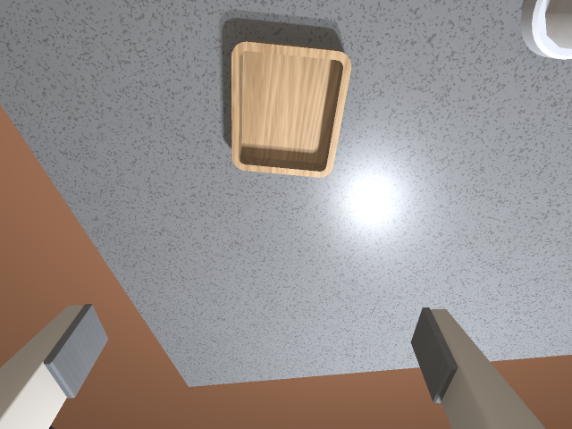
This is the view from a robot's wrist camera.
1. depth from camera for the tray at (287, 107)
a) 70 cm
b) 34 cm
b) 34 cm
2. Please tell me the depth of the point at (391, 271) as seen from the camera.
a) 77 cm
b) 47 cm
b) 47 cm
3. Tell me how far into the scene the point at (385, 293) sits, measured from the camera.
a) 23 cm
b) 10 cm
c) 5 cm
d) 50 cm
d) 50 cm
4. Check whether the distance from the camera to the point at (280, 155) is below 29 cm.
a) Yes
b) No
b) No
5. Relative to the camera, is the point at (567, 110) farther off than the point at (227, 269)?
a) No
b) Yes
a) No
